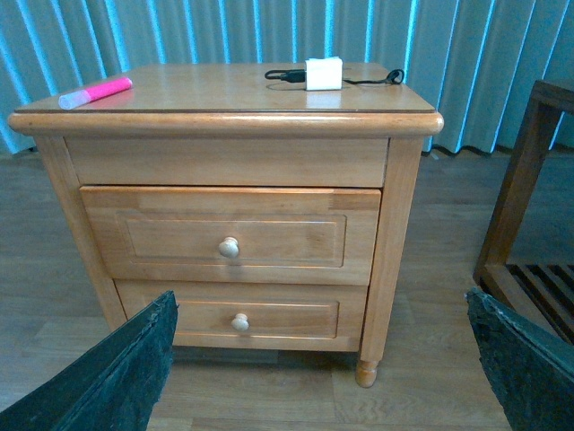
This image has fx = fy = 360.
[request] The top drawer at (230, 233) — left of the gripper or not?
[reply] yes
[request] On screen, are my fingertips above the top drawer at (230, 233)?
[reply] no
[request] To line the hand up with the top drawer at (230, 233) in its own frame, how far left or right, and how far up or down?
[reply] left 8.2 cm, then down 17.5 cm
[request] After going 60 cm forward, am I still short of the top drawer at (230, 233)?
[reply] no
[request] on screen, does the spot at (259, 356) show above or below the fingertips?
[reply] below
